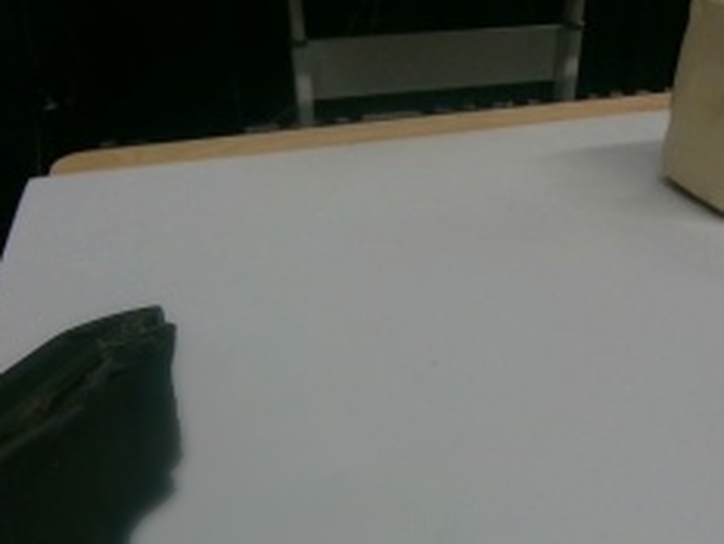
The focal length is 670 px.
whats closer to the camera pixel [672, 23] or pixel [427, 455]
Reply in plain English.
Between pixel [672, 23] and pixel [427, 455], the lens is nearest to pixel [427, 455].
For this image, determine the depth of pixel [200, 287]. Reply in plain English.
The picture puts pixel [200, 287] at a depth of 32.0 cm.
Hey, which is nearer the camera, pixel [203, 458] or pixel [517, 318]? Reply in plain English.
For pixel [203, 458] versus pixel [517, 318], closer to the camera is pixel [203, 458].
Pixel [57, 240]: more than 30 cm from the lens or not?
yes
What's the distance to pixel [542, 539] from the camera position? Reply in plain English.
Looking through the camera, pixel [542, 539] is about 19.1 cm away.
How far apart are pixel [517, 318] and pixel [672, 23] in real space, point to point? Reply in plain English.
Taking depth into account, pixel [517, 318] and pixel [672, 23] are 194.3 cm apart.
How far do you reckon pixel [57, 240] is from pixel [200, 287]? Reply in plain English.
Measured in 3D, the distance from pixel [57, 240] to pixel [200, 287] is 9.6 cm.
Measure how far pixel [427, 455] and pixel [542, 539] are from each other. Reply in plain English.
Straight-line distance, pixel [427, 455] to pixel [542, 539]: 4.8 cm.
